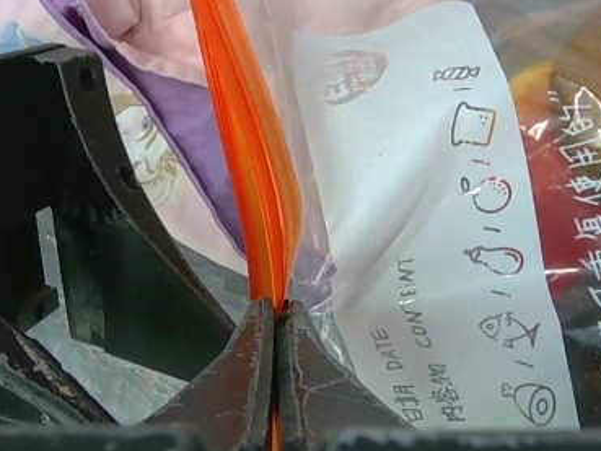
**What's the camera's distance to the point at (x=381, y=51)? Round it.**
17 cm.

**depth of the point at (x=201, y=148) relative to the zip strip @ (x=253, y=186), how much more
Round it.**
19 cm.

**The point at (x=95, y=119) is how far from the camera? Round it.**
19 cm.

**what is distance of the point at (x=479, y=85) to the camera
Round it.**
15 cm.

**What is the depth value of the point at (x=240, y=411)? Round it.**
8 cm.

